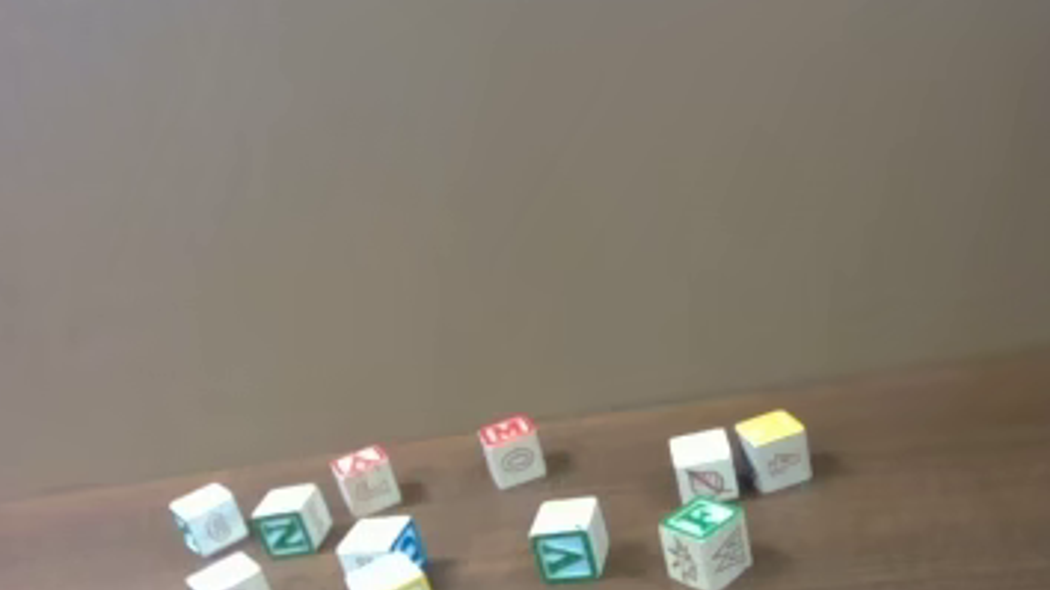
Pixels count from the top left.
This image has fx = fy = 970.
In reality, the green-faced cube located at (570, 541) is 1.4 inches wide.
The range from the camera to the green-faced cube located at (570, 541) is 18.1 inches.
